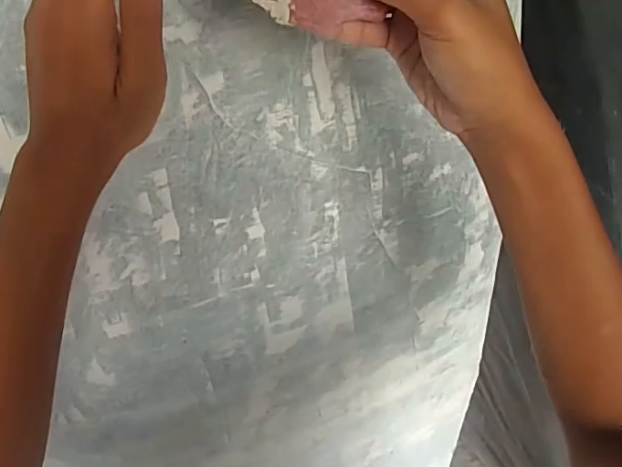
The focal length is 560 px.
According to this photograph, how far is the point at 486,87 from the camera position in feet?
0.828

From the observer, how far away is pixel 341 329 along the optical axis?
0.596m

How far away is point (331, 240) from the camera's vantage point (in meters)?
0.524

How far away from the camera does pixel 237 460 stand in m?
0.647

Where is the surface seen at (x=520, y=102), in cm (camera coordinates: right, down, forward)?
(10.4, -6.0, 25.6)

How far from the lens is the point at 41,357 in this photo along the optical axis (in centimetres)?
26.5

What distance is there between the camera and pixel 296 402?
630 millimetres

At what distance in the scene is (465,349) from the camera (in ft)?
2.433

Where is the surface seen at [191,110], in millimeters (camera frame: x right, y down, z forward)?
(-87, -90, 397)

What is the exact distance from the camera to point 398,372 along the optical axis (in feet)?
2.274

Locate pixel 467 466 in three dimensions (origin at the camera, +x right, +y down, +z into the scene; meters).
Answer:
(0.537, 0.795, 1.731)

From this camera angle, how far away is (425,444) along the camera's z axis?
0.854 metres
